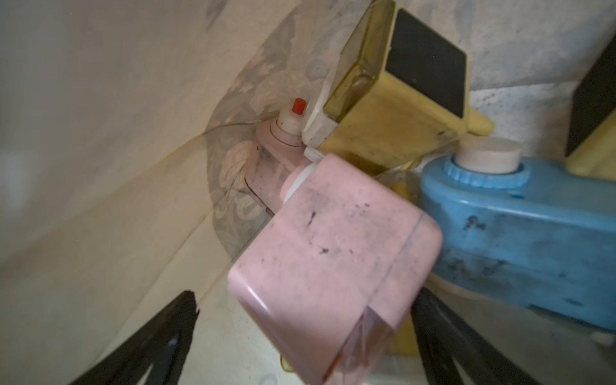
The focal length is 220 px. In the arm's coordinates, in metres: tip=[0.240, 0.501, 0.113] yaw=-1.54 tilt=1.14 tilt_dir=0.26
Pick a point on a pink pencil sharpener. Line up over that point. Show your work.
Pink pencil sharpener: at (332, 254)
Going straight down, the gripper lands at: (302, 307)
Error right in the image ≈ 0.021 m
Error up in the image ≈ 0.014 m
Image right, in the arm's axes = (cos(yaw), sin(yaw)) = (cos(-1.54), sin(-1.54)) = (0.031, -1.000)
Image up, in the arm's axes = (-sin(yaw), cos(yaw)) = (1.000, 0.031)
Move = error right × image right + error up × image up = 0.021 × (0.031, -1.000) + 0.014 × (1.000, 0.031) = (0.015, -0.021) m
Goal = tip + move = (0.240, 0.501) + (0.015, -0.021) = (0.255, 0.480) m
Distance to move = √(0.015² + (-0.021)²) = 0.026 m
Already lined up (within 0.02 m)? 0.026 ≥ 0.02, so no
